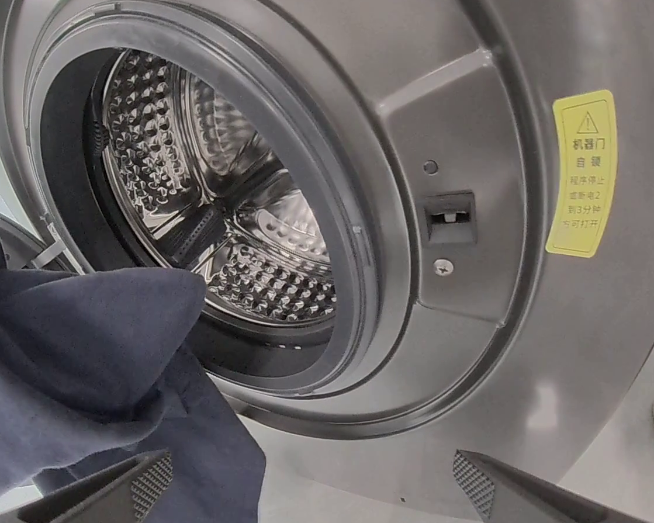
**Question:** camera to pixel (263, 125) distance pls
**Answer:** 11.5 cm

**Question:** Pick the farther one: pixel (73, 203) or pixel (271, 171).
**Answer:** Pixel (271, 171)

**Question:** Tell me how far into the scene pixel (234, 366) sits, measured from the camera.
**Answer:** 29.2 cm

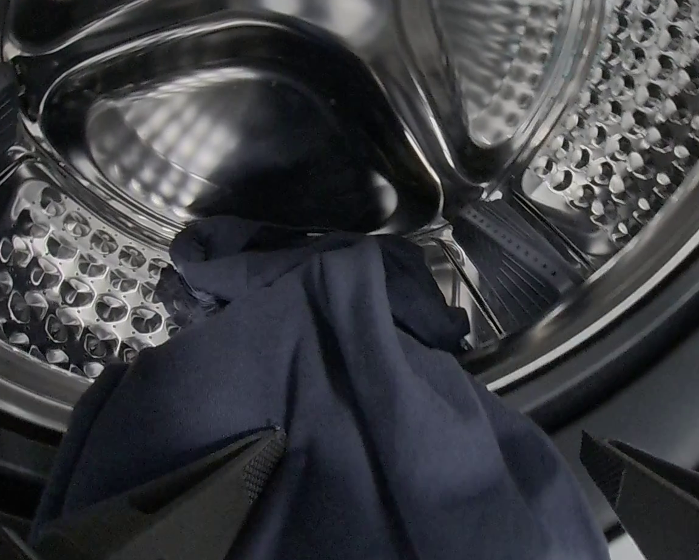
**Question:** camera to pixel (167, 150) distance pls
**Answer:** 24.2 cm

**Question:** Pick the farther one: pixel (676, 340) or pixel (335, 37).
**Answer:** Pixel (335, 37)

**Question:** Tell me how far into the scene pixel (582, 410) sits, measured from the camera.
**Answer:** 9.6 cm

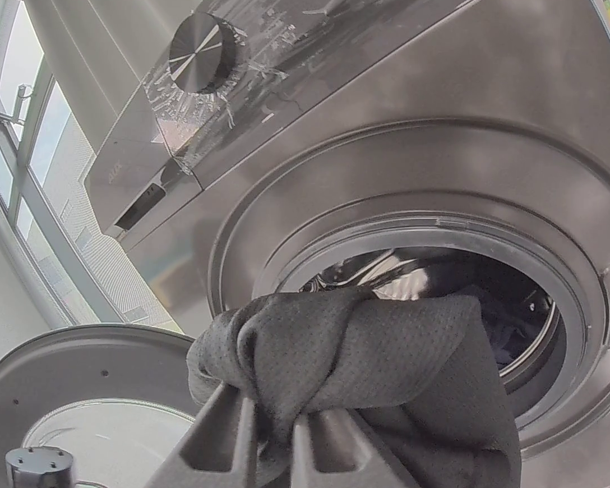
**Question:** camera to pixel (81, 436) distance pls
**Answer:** 24.5 cm

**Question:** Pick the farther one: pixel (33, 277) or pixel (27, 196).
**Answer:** Pixel (33, 277)

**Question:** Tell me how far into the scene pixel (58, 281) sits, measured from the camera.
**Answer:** 243.5 cm

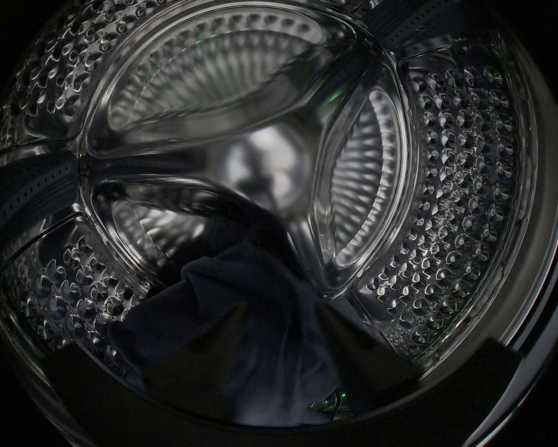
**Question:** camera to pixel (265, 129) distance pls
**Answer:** 12.8 cm

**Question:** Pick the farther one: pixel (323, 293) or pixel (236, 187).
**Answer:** Pixel (323, 293)

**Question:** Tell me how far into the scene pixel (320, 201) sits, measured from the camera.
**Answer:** 17.2 cm

